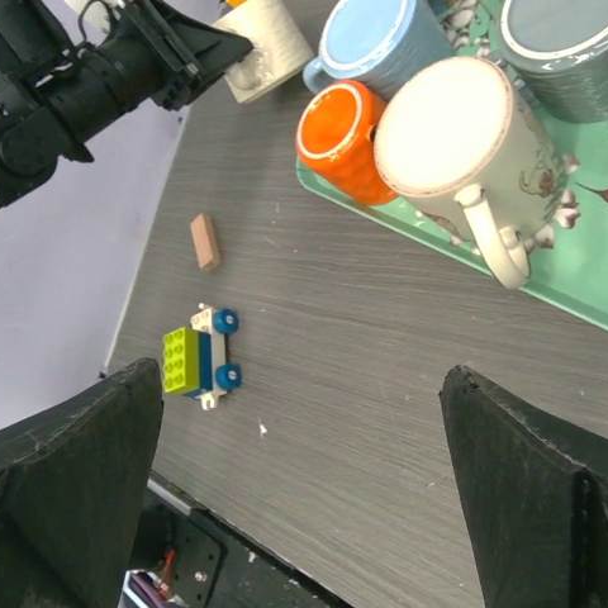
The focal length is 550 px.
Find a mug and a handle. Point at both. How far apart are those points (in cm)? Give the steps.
Mug: pixel (469, 157), depth: about 34.1 cm
Handle: pixel (498, 241), depth: about 34.3 cm
Difference in the image plane: about 5.5 cm
Depth difference = 34.3 - 34.1 = 0.2 cm
Distance = sqrt(difference in the image plane^2 + depth difference^2) = sqrt(5.5^2 + 0.2^2) = 5.5 cm
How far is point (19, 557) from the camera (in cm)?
7.7
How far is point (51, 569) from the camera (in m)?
0.086
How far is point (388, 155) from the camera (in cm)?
38.3
